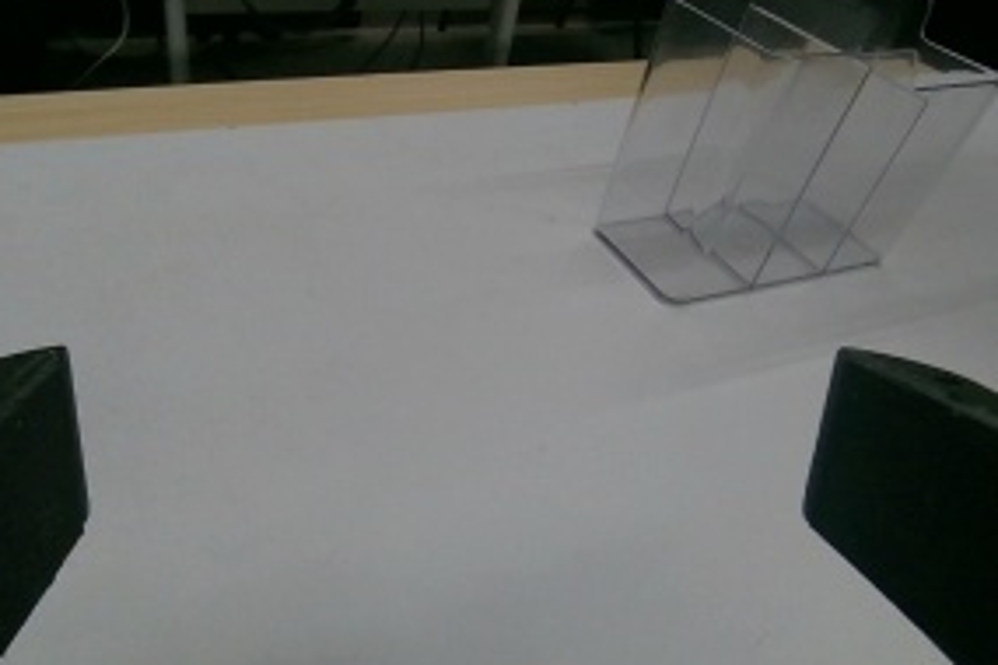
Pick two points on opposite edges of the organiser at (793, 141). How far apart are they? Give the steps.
Physical size ≈ 13.9 cm
Edges: (621, 145), (961, 145)
Size in the image = 961 − 621 = 340 px
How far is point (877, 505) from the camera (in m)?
0.088
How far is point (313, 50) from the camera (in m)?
2.040
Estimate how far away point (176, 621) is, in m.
0.189
